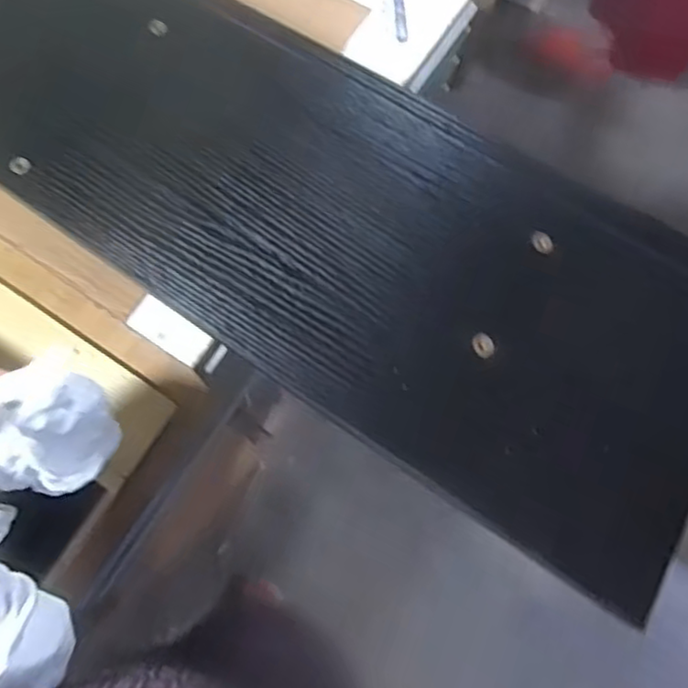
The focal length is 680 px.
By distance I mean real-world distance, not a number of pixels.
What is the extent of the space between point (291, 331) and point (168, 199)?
0.422 feet

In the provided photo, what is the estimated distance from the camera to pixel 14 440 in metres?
0.393

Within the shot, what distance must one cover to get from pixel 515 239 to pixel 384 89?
160 millimetres

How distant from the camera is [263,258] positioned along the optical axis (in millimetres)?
453

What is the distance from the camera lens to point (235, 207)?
1.514ft

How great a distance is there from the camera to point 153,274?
445mm

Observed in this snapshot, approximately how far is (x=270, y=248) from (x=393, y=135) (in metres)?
0.125

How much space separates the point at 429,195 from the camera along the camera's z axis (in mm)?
473

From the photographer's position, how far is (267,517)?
4.763 ft

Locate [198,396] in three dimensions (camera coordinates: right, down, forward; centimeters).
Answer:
(-12.8, 3.7, 60.6)

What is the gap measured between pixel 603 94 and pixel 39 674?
162.4 cm

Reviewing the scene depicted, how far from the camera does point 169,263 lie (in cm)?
44.7

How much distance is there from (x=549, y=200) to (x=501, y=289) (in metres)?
0.073

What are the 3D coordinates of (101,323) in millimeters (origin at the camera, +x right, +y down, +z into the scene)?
(-219, -25, 607)

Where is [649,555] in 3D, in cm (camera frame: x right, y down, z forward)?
(17.0, 11.1, 42.8)

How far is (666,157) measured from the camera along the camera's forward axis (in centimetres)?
173.1

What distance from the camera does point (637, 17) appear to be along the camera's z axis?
1456 mm

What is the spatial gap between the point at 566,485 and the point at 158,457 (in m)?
0.332
